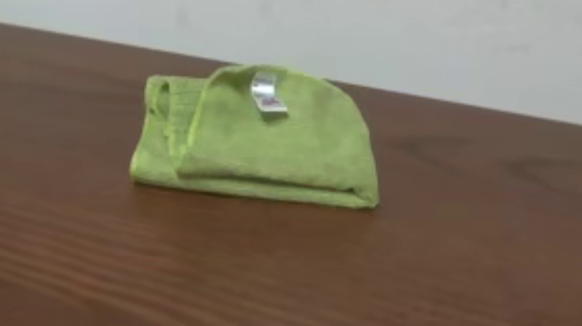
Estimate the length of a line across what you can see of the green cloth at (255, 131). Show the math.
True size ≈ 15.9 cm
Endpoints: (145, 120), (367, 143)
Size in the image = √((367 - 145)² + (143 - 120)²) = 223 px
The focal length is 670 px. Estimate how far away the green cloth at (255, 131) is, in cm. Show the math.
Distance from the camera = focal length × true size / size in the image = 670 × 15.9 / 223 = 47.8 cm
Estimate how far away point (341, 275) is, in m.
0.39
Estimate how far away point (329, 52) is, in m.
0.66
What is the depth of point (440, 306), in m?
0.37
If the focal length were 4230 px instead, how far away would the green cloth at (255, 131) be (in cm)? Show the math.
Distance from the camera = focal length × true size / size in the image = 4230 × 15.9 / 223 = 301.6 cm
